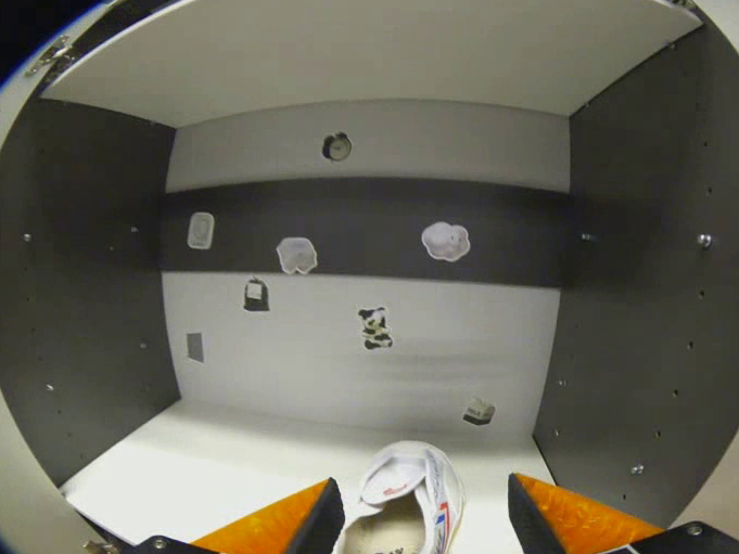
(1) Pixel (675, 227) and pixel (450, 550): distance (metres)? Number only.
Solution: 0.310
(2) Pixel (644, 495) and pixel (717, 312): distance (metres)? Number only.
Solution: 0.136
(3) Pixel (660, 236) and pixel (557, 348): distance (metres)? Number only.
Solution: 0.208
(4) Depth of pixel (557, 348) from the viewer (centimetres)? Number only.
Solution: 32.8
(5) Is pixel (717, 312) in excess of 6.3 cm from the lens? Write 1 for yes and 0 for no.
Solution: 1
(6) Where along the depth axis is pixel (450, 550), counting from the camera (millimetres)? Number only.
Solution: 183
